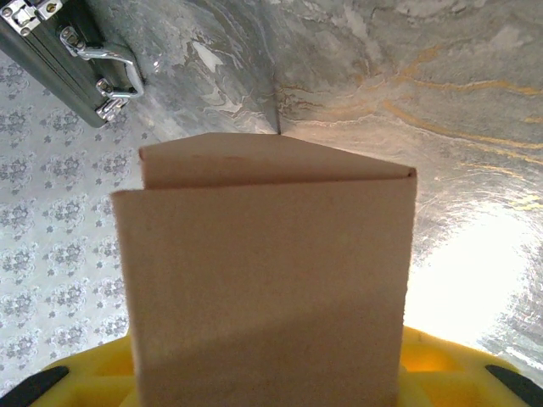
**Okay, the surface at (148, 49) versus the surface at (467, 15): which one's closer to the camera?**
surface at (467, 15)

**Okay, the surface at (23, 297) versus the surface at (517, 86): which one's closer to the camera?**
surface at (517, 86)

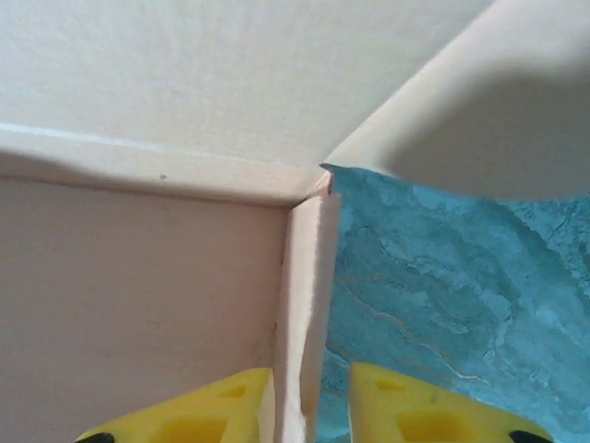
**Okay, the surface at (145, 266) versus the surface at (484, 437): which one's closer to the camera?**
surface at (484, 437)

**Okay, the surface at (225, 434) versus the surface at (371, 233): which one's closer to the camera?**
surface at (225, 434)

